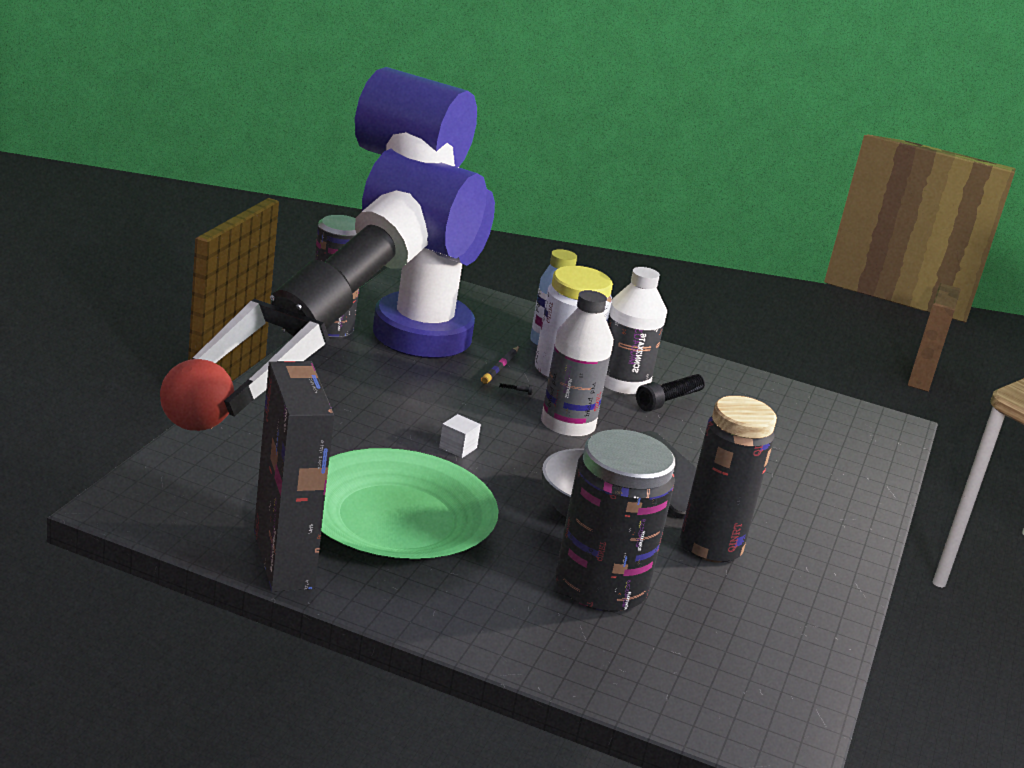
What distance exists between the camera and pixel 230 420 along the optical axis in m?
1.501

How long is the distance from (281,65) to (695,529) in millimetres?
3303

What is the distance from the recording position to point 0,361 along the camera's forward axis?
3412mm

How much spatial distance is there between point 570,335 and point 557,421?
0.325 feet

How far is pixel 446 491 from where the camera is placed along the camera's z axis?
1428mm

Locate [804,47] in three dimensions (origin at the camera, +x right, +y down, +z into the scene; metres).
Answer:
(0.848, -0.976, 4.304)

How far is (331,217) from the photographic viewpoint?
5.463 feet

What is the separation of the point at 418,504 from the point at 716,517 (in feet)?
0.920

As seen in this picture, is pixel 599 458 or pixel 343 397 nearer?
pixel 599 458

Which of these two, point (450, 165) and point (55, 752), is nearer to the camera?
point (450, 165)

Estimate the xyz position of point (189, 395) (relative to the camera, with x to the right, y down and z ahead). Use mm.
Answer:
(-280, 10, 1289)

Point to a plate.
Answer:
(405, 504)

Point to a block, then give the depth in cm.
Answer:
[459, 436], 149.8 cm

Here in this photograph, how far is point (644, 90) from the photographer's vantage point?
14.377ft

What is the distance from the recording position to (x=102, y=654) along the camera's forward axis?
2567 millimetres

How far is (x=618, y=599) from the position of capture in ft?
4.255

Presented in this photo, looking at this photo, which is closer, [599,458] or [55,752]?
[599,458]

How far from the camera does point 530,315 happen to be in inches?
72.37

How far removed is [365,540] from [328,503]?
61mm
